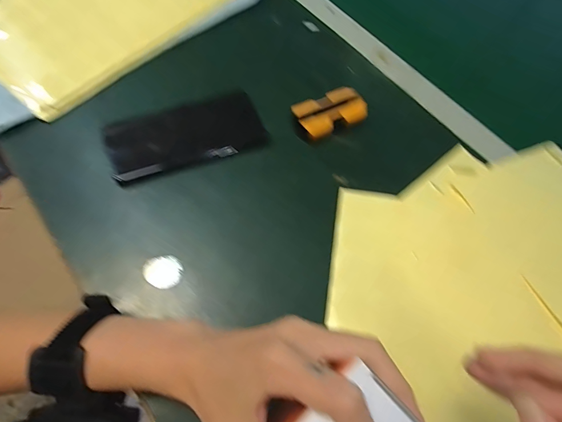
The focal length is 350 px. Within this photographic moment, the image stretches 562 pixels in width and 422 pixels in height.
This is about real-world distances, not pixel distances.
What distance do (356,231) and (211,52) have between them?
10.35 inches

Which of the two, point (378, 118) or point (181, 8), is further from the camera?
point (181, 8)

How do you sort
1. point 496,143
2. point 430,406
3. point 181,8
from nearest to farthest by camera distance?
point 430,406 → point 496,143 → point 181,8

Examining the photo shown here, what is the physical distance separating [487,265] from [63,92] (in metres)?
0.45

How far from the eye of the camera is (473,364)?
0.17m

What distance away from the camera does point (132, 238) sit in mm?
308

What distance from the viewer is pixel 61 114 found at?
36.1 cm

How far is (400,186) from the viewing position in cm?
34.9

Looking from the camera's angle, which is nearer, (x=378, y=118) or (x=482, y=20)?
(x=378, y=118)

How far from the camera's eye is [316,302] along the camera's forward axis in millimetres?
292

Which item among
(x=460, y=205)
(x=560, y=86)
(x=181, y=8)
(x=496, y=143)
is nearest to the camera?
(x=460, y=205)

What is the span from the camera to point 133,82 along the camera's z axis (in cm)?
39.0

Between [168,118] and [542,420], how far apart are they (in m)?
0.35

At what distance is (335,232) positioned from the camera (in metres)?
0.32

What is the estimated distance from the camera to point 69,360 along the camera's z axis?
0.21m

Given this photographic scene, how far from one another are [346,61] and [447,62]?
51.8 cm

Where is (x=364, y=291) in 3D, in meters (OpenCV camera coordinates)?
(0.071, 0.069, 0.294)

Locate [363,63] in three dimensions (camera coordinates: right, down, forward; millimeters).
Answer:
(103, -185, 434)

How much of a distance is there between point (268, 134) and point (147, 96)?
0.14m

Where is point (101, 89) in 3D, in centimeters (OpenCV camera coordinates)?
(-19.8, -13.4, 38.2)

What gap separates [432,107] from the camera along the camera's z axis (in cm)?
40.2

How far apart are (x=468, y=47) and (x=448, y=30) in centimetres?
6.1

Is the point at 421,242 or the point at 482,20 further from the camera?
the point at 482,20
